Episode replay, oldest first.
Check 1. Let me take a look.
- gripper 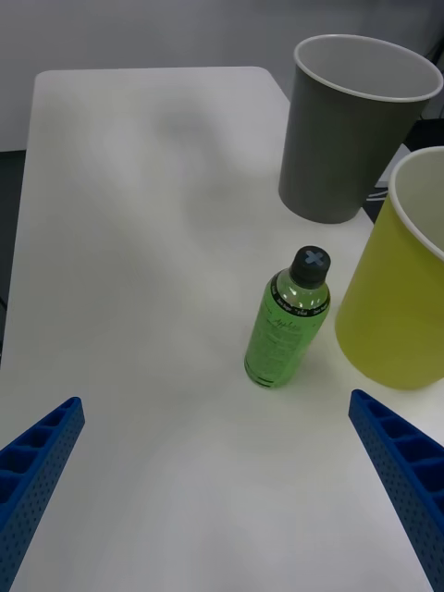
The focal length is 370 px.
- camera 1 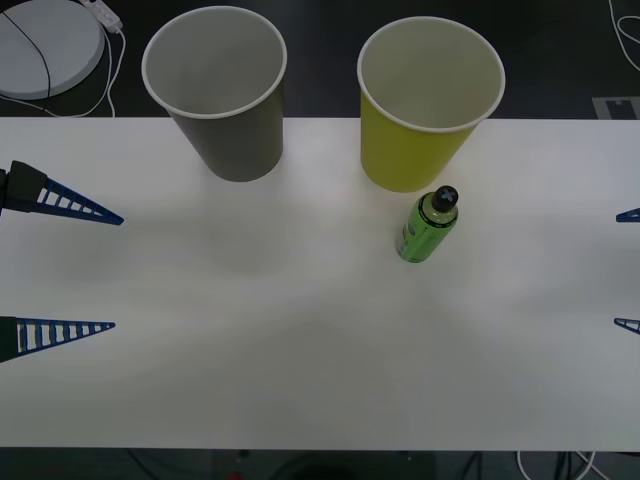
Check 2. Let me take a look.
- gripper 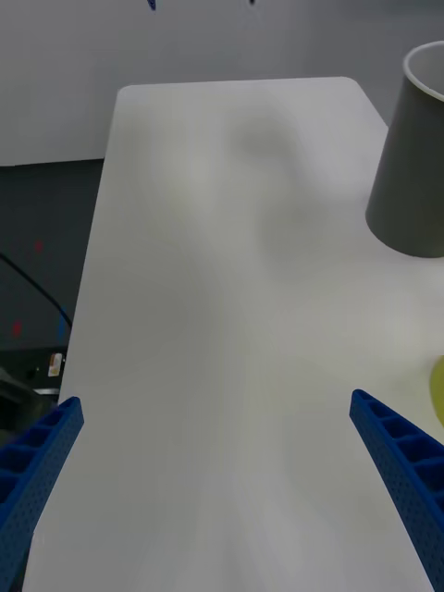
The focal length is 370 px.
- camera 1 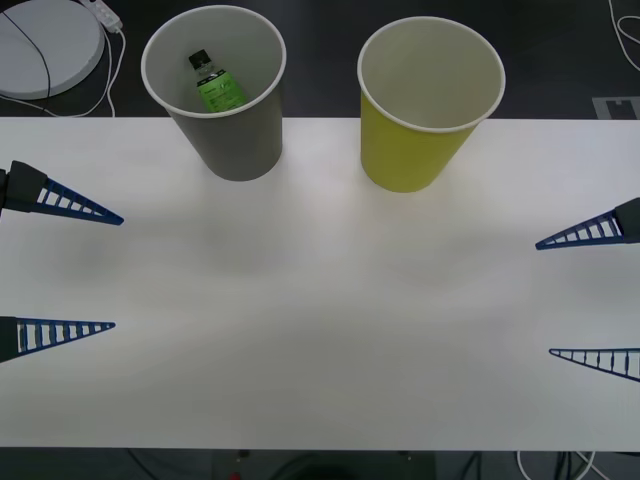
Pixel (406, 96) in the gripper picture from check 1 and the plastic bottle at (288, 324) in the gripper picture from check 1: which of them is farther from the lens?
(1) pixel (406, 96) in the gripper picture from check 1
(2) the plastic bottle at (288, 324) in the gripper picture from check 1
1
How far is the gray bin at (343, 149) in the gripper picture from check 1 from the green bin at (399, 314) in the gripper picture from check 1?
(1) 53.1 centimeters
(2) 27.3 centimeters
2
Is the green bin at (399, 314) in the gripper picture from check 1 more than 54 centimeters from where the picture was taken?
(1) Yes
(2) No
2
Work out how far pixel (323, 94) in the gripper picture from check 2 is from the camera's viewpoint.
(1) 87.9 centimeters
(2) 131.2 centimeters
1
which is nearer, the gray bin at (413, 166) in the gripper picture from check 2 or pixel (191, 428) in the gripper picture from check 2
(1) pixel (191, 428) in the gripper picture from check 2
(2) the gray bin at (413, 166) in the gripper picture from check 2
1
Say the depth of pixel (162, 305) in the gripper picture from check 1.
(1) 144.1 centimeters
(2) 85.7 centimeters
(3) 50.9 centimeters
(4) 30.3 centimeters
3
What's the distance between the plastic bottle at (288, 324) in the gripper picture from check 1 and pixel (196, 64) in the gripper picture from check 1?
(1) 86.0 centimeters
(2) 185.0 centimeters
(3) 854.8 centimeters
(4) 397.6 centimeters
2
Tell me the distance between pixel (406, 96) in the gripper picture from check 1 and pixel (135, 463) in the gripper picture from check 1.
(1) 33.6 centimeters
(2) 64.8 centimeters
2
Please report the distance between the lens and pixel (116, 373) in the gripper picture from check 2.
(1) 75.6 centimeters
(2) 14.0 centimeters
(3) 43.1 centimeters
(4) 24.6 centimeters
3
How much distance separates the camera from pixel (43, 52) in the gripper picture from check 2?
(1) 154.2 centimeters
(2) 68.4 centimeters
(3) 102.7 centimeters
1
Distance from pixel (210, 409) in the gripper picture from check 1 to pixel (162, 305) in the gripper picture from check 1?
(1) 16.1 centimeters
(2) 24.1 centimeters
1
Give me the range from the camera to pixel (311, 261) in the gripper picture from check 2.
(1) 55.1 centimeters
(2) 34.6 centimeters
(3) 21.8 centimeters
1
